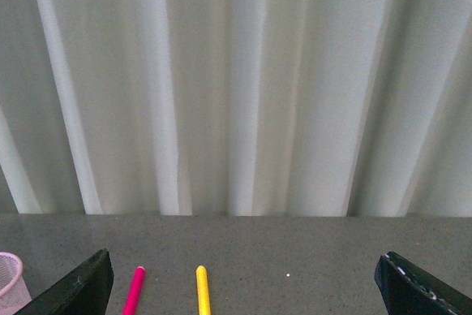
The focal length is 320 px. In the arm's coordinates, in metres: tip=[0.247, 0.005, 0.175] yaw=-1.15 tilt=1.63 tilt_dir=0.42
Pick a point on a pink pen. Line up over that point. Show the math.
Pink pen: at (128, 313)
Going straight down, the gripper lands: below the picture
Offset right in the picture ≈ -0.129 m
Offset up in the picture ≈ 0.230 m
Picture right, in the arm's axes = (cos(yaw), sin(yaw)) = (cos(-1.15), sin(-1.15)) = (0.408, -0.913)
Picture up, in the arm's axes = (-sin(yaw), cos(yaw)) = (0.913, 0.408)
Move = offset right · picture right + offset up · picture up = -0.129 · (0.408, -0.913) + 0.230 · (0.913, 0.408) = (0.157, 0.212) m
Goal = tip + move = (0.247, 0.005) + (0.157, 0.212) = (0.404, 0.217) m
Length of the move = √(0.157² + 0.212²) = 0.264 m
Lined up before the move (within 0.02 m)? 0.264 ≥ 0.02, so no
